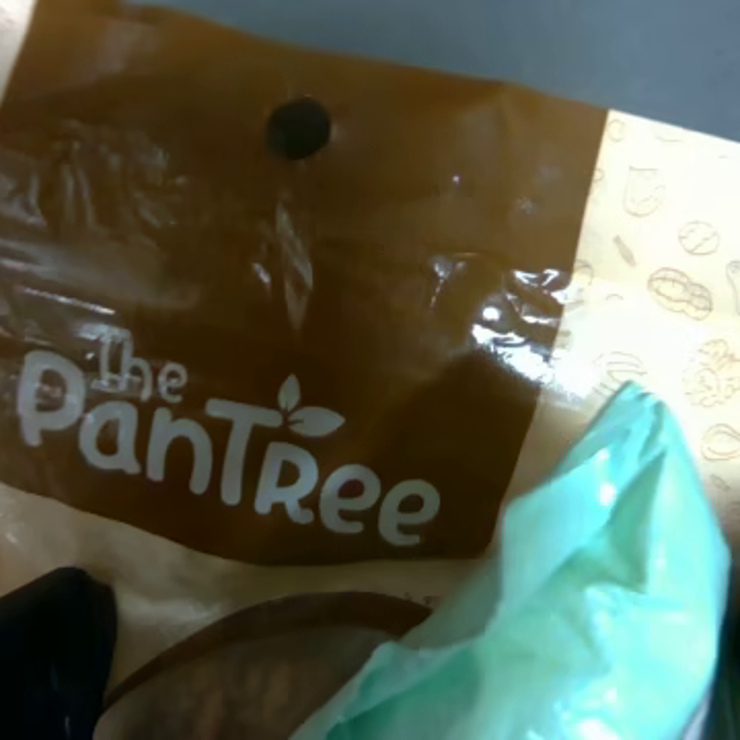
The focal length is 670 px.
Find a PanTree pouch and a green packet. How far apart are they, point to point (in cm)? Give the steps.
PanTree pouch: pixel (225, 290), depth ≈ 9.1 cm
Green packet: pixel (568, 646), depth ≈ 7.2 cm
Difference in the image plane ≈ 5.9 cm
Depth difference = 9.1 − 7.2 = 1.9 cm
Total distance = √(difference in the image plane² + depth difference²) = √(5.9² + 1.9²) = 6.2 cm
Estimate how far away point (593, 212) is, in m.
0.088
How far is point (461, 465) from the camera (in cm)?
9.0
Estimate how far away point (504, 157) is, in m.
0.089
